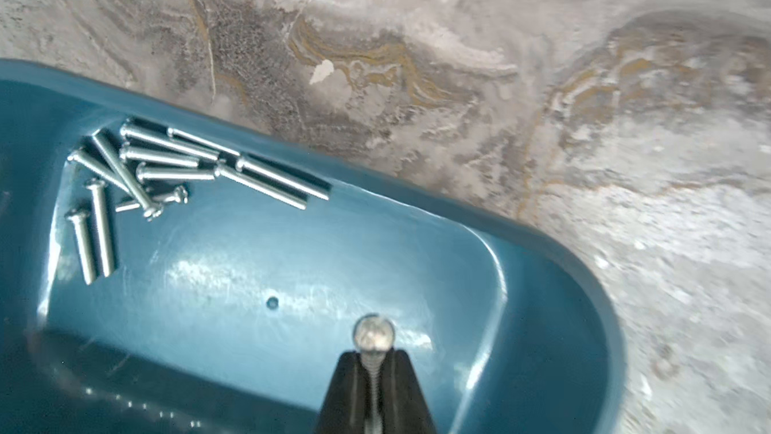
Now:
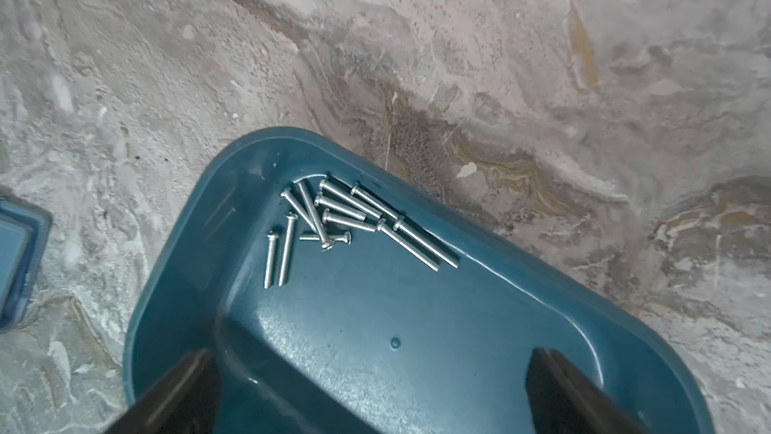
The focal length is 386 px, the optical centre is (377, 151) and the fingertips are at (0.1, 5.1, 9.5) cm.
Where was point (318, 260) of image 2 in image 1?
[153, 229]
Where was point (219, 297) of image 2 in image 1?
[26, 311]
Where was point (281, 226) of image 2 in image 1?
[87, 200]
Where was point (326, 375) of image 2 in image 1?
[200, 360]
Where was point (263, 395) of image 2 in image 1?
[122, 406]
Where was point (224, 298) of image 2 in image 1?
[32, 310]
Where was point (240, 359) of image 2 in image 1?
[79, 373]
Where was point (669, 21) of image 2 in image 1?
out of view
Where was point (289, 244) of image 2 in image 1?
[104, 221]
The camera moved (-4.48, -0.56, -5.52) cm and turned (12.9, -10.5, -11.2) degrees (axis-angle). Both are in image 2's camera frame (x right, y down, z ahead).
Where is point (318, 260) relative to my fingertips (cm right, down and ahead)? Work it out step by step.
Same point in image 1: (153, 229)
Lens distortion: small
With the camera's turn undone = (153, 229) rotated by (-12.9, 10.5, 11.2) degrees = (211, 275)
Parallax in x = 211 - 318 = -107 px
Pixels from centre = 211 - 377 = -166 px
Depth = (focal length · move right - pixels from centre · move ahead) / parallax = (386 · (-4.48) - (-166) · (-5.52)) / (-107) = (-1729.28 - 916.32) / (-107) = -2645.6 / (-107) = 24.7 cm
Right of the camera ≈ -3.7 cm
Down from the camera ≈ 6.5 cm
Offset = (right, down, depth) - fingertips = (-3.7, 6.5, 24.7) - (0.1, 5.1, 9.5) = (-3.8, 1.4, 15.2) cm
Would closing now pinch that exact spot? no
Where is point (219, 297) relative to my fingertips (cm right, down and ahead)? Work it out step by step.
Same point in image 1: (26, 311)
Lens distortion: small
With the camera's turn undone = (26, 311) rotated by (-12.9, 10.5, 11.2) degrees = (82, 326)
Parallax in x = 82 - 219 = -137 px
Pixels from centre = 82 - 377 = -295 px
Depth = (focal length · move right - pixels from centre · move ahead) / parallax = (386 · (-4.48) - (-295) · (-5.52)) / (-137) = (-1729.28 - 1628.4) / (-137) = -3357.68 / (-137) = 24.5 cm
Right of the camera ≈ -10.0 cm
Down from the camera ≈ 8.7 cm
Offset = (right, down, depth) - fingertips = (-10.0, 8.7, 24.5) - (0.1, 5.1, 9.5) = (-10.1, 3.6, 15.0) cm
Would closing now pinch that exact spot? no
